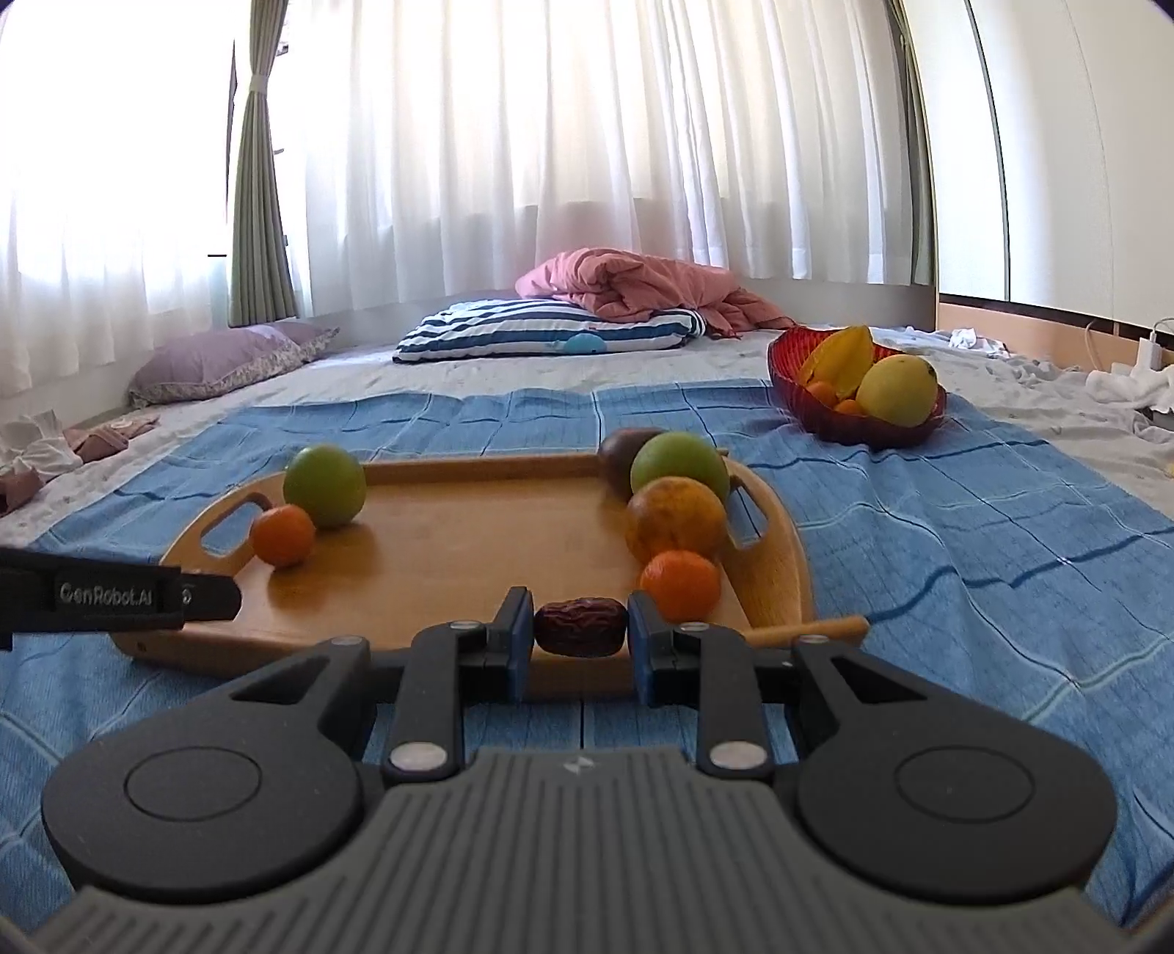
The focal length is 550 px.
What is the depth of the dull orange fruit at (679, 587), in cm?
24.8
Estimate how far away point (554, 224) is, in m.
1.634
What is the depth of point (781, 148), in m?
1.511
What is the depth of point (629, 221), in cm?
162.1
